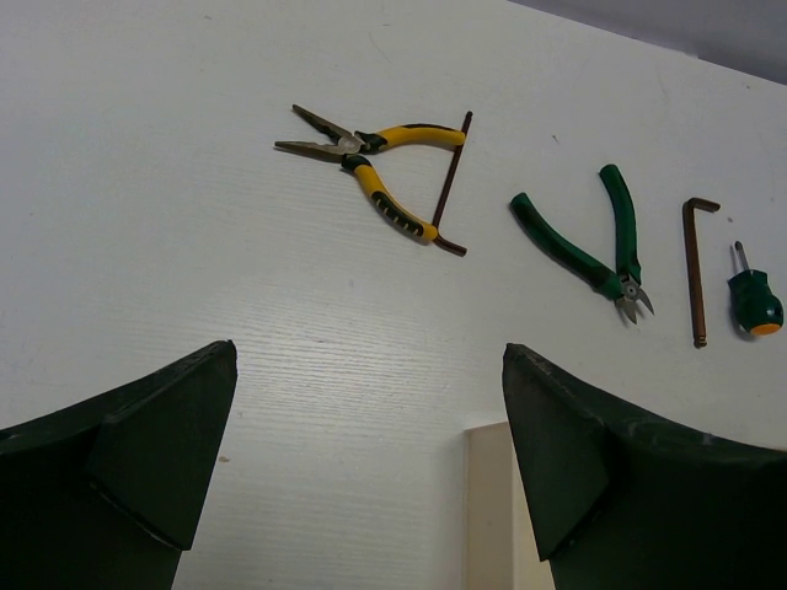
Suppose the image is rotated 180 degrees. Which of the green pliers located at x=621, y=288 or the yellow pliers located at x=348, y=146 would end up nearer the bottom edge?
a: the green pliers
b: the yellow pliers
b
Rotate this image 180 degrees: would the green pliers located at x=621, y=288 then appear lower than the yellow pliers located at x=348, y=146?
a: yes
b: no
b
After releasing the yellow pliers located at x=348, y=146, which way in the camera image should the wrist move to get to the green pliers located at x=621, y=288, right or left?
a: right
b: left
a
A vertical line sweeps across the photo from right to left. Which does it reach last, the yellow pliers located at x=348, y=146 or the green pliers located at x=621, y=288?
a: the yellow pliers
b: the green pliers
a
